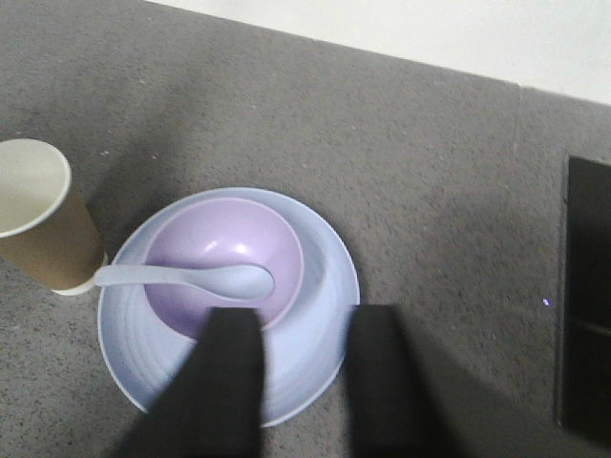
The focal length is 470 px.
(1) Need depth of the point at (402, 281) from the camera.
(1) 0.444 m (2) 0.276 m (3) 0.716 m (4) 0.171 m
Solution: (1) 0.444 m
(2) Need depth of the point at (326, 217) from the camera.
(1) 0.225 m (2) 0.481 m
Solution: (2) 0.481 m
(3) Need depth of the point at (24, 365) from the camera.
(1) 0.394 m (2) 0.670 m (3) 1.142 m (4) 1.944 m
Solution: (1) 0.394 m
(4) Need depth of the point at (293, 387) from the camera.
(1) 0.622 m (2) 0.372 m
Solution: (2) 0.372 m
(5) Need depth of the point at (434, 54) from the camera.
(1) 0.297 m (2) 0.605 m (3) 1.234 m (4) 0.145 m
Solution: (2) 0.605 m
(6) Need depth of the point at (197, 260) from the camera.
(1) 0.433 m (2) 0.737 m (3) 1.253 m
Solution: (1) 0.433 m
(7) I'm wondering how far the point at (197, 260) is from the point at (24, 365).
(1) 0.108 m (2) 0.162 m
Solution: (2) 0.162 m
